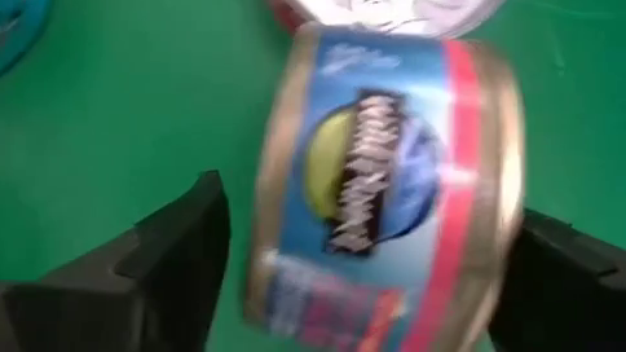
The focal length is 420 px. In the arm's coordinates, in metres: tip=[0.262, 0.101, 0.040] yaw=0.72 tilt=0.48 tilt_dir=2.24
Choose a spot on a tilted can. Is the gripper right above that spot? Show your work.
Tilted can: pixel (386, 197)
Going straight down, the gripper lands at: (340, 193)
Error right in the picture ~ 0.003 m
Error up in the picture ~ 0.001 m
Picture right, in the arm's axes = (cos(yaw), sin(yaw)) = (cos(0.72), sin(0.72)) = (0.752, 0.659)
Picture up, in the arm's axes = (-sin(yaw), cos(yaw)) = (-0.659, 0.752)
Move = error right * picture right + error up * picture up = 0.003 * (0.752, 0.659) + 0.001 * (-0.659, 0.752) = (0.002, 0.003) m
Goal = tip + move = (0.262, 0.101) + (0.002, 0.003) = (0.264, 0.104) m
Distance to move = sqrt(0.002**2 + 0.003**2) = 0.004 m
Lined up (within 0.02 m)? 0.004 < 0.02, so yes
